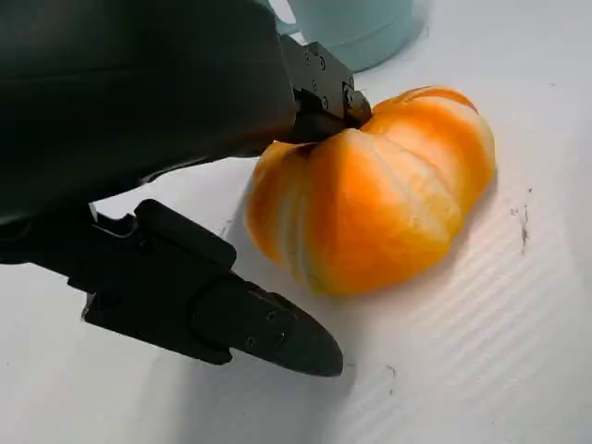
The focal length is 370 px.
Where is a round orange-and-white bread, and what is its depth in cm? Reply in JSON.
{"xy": [356, 210], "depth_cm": 11.6}
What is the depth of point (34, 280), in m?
0.258
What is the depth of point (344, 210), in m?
0.117
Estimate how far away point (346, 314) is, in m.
0.140
